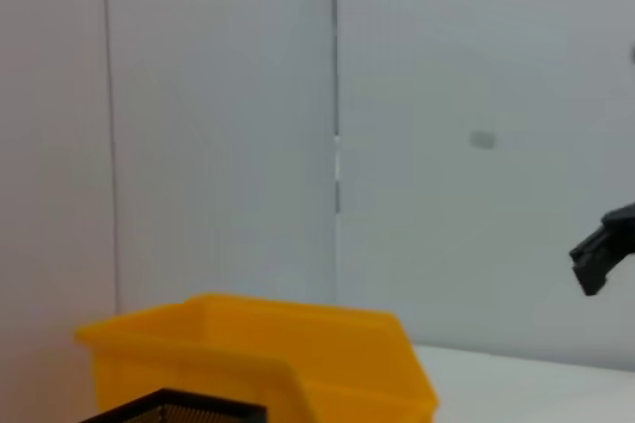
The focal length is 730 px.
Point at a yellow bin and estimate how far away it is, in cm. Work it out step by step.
Position in the image: (339, 378)
Endpoints: (94, 378), (432, 414)
Size in pixels = sqrt((432 - 94)^2 + (414 - 378)^2) = 340 px
Real size: about 23.4 cm
Distance = focal length * real size / size in pixels = 730 * 23.4 / 340 = 50.2 cm
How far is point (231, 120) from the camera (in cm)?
74.1
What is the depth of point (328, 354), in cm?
55.1
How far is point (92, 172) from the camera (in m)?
0.584
